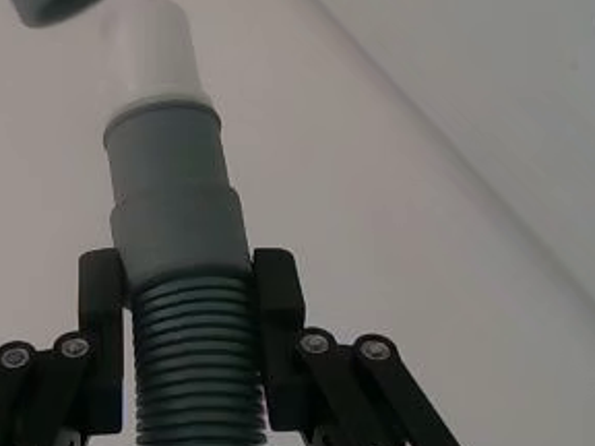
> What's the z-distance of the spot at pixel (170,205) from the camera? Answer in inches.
6.4in.
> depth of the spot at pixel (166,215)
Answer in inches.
6.4in.
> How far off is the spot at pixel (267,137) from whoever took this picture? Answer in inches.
19.5in.
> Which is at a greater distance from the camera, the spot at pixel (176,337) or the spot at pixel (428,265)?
The spot at pixel (428,265).
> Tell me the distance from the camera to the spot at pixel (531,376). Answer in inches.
15.4in.
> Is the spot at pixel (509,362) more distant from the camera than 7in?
Yes.
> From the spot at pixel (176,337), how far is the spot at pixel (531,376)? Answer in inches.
10.7in.
